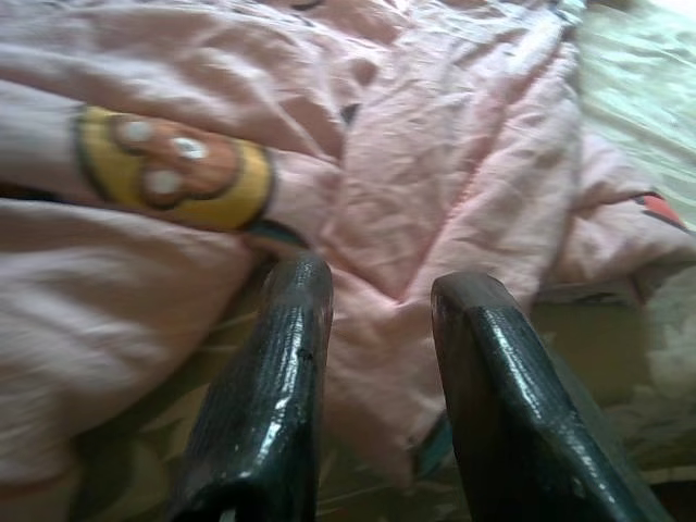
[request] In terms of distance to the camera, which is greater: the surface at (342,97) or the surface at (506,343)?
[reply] The more distant is the surface at (342,97).
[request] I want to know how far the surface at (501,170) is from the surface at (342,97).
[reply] Straight line: 8.8 cm.
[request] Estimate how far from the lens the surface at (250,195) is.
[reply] Depth: 17.7 cm.
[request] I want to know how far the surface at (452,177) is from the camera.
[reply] Depth: 18.8 cm.
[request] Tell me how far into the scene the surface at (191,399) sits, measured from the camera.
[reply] Roughly 17.6 cm.
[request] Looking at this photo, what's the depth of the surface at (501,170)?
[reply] Roughly 19.3 cm from the viewpoint.
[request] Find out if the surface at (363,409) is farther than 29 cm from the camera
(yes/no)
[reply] no
